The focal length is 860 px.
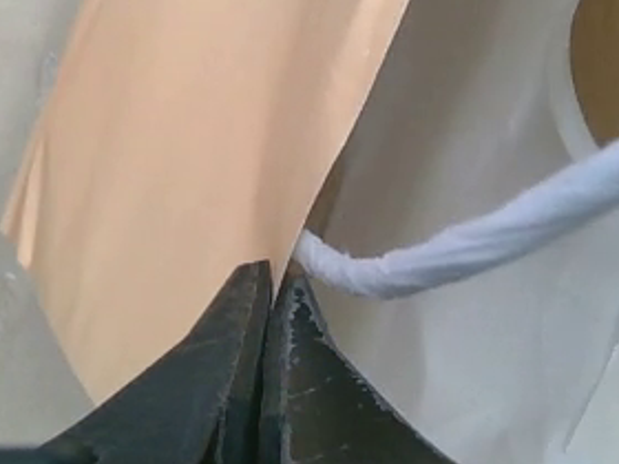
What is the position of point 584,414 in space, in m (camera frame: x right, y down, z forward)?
(0.129, 0.085, 0.413)

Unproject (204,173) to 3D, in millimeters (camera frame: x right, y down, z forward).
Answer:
(-21, -12, 171)

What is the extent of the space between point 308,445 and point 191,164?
108mm

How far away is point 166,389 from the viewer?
92 mm

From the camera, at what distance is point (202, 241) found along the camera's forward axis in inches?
6.57

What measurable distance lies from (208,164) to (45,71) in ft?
1.048

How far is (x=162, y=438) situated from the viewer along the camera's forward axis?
7.9 cm

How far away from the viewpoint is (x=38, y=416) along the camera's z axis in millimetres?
425

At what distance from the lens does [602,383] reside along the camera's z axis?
41.5cm

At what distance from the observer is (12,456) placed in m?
0.035

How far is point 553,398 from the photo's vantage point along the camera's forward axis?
0.410 meters

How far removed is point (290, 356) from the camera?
0.335 feet

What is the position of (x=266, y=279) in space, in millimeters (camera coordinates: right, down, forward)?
(-7, 7, 134)

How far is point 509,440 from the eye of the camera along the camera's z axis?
0.409 meters

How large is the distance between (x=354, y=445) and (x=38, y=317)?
15.03 inches
